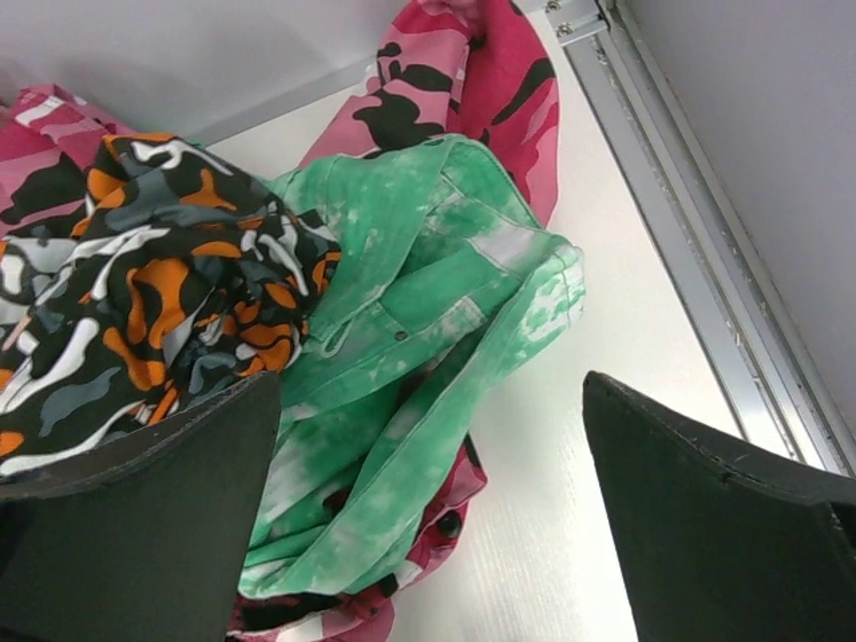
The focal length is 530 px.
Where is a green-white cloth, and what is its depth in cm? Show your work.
Location: (450, 281)
Edges: (402, 559), (433, 140)
Size in the image = sqrt((433 - 402)**2 + (559 - 140)**2) = 420 px
Physical size ~ 28.3 cm
Distance from the camera = focal length * physical size / size in the image = 530 * 28.3 / 420 = 35.7 cm
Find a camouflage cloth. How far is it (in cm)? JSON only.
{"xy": [179, 290], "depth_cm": 26.8}
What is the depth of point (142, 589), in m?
0.081
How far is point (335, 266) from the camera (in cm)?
36.4
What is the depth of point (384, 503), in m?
0.281
